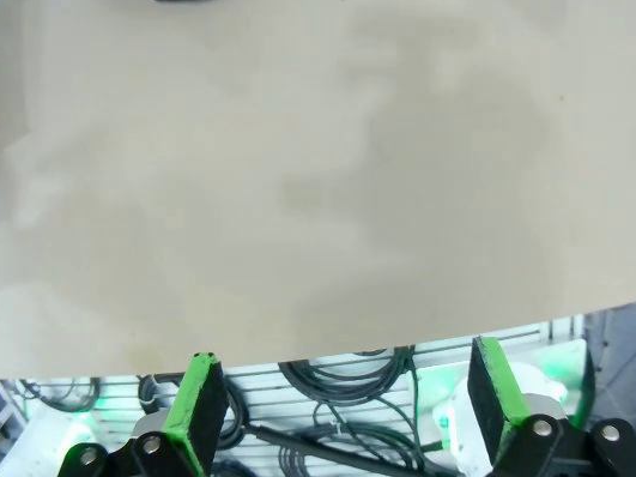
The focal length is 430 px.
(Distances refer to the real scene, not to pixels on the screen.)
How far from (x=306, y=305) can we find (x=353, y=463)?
37.5cm

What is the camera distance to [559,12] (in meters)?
0.23

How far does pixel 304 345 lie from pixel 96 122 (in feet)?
0.86

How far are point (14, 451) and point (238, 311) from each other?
643 mm

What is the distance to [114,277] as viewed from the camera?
0.38 m

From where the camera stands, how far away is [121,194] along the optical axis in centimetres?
34.3

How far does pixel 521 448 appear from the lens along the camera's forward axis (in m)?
0.07

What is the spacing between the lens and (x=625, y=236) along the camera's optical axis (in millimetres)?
285

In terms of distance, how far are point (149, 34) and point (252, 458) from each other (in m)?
0.65

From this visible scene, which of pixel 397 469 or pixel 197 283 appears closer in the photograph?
pixel 197 283

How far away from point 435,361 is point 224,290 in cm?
30.5

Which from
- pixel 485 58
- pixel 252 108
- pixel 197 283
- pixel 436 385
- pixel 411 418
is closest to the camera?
pixel 485 58

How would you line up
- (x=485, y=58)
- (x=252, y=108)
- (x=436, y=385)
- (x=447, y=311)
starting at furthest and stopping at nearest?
1. (x=436, y=385)
2. (x=447, y=311)
3. (x=252, y=108)
4. (x=485, y=58)

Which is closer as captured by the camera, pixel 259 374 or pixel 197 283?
pixel 197 283

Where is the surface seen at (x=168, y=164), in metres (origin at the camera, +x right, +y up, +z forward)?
(-0.118, 0.059, 0.326)

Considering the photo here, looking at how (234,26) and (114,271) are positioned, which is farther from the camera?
(114,271)

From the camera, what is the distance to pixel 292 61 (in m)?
0.28

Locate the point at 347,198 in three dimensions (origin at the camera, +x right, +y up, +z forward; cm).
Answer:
(2.2, 2.9, 31.4)

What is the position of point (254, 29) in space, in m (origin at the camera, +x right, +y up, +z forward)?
(-0.045, 0.145, 0.276)

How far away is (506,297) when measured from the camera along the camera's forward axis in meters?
0.32

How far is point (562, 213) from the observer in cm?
28.9

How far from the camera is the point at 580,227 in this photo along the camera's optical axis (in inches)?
11.41

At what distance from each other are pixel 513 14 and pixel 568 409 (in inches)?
20.25
